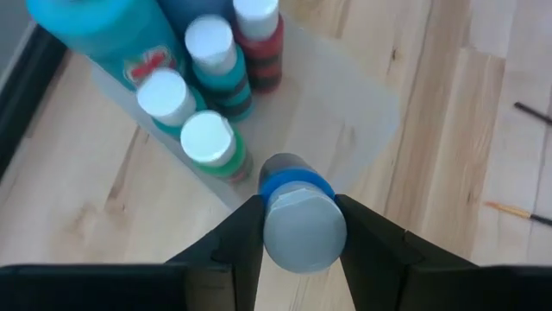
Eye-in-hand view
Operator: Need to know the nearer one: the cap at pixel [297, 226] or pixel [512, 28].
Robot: The cap at pixel [297, 226]
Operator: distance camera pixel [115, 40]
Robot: 12.7 centimetres
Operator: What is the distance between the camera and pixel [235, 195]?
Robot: 23.7 centimetres
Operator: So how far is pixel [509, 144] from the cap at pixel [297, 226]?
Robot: 25.5 centimetres
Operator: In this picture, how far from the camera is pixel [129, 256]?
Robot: 22.8 centimetres
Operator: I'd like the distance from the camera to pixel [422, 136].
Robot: 24.8 centimetres
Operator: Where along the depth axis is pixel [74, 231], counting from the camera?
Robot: 23.2 centimetres
